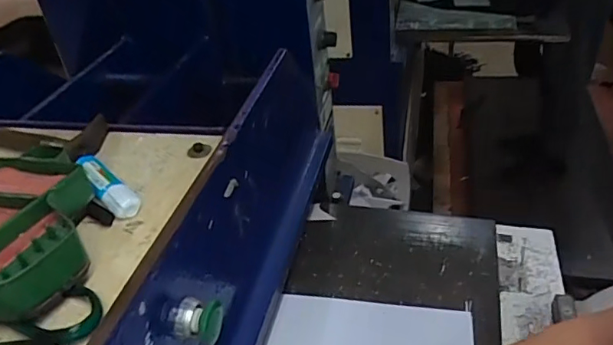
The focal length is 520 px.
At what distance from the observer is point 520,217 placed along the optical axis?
2.63 meters

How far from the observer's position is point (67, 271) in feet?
1.17

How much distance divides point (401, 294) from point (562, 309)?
0.715ft

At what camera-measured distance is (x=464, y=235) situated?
32.84 inches

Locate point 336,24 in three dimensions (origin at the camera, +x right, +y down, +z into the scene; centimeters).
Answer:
(7.6, -38.1, 134.7)

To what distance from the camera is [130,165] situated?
50.1 centimetres

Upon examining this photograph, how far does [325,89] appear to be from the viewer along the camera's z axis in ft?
2.80

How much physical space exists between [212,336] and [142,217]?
11.4cm

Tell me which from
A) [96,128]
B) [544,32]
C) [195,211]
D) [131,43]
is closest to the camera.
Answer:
[195,211]

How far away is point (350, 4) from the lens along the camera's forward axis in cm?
122.1

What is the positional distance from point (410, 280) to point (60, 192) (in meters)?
0.52

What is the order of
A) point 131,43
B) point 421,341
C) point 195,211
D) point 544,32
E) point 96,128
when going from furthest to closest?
point 544,32 > point 131,43 > point 421,341 > point 96,128 > point 195,211

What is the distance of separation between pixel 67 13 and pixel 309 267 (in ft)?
1.80

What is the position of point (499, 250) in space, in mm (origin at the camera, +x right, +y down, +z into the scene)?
(313, 126, 843)

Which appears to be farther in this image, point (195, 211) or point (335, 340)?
point (335, 340)

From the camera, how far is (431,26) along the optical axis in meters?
1.49

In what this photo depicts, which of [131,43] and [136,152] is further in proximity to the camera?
[131,43]

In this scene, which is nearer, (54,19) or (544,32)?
(54,19)

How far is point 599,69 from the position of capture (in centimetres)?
245.5

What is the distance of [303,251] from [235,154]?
1.147 ft

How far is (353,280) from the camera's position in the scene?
77.4 centimetres

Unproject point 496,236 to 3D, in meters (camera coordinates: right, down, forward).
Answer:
(0.312, 0.105, 0.854)

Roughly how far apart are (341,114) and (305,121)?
73.6 centimetres
